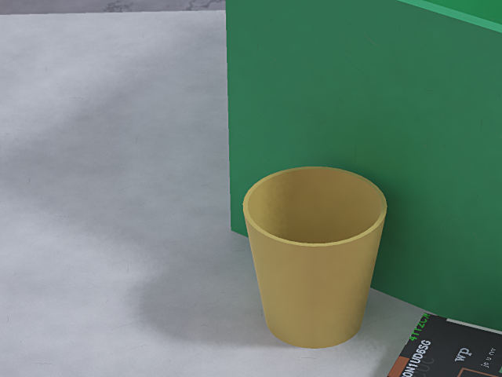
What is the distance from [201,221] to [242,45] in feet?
0.514

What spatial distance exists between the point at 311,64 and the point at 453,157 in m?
0.112

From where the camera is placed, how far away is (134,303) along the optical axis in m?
1.213

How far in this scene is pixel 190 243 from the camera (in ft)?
4.169

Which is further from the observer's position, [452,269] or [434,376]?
[452,269]

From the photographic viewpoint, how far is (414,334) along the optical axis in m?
1.134

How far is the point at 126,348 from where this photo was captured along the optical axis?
117.3cm

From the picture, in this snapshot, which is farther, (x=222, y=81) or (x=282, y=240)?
(x=222, y=81)

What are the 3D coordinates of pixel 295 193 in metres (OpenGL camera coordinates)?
(0.029, -0.003, -1.188)

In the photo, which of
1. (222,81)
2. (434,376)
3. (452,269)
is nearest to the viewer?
(434,376)

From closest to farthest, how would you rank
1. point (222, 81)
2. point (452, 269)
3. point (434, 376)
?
point (434, 376) → point (452, 269) → point (222, 81)

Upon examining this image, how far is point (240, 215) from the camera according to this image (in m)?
1.269

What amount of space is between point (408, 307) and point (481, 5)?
14.27 inches

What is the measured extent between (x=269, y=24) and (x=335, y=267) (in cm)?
16.5

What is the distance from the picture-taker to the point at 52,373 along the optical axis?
1.152 metres

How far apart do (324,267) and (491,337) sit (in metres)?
0.113

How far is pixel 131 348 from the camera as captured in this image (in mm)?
1173

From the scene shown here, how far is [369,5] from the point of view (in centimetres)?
111.2

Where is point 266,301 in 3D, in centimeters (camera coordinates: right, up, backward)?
(1.0, -7.2, -116.6)

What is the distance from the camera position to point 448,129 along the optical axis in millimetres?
1119

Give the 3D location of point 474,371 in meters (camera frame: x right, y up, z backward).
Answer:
(0.135, -0.111, -1.102)

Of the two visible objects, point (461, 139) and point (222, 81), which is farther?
point (222, 81)

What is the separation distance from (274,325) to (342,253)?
8.4 cm
